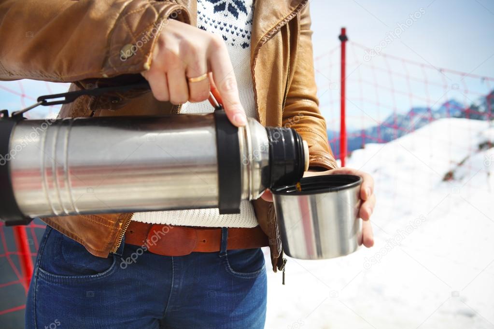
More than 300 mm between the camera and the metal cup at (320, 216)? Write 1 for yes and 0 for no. 1
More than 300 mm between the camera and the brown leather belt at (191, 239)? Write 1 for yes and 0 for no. 1
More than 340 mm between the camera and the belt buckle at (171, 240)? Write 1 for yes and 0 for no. 1
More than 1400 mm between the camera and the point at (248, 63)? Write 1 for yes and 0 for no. 0
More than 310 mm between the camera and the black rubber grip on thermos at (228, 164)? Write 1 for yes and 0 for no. 1
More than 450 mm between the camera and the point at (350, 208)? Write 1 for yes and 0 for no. 1
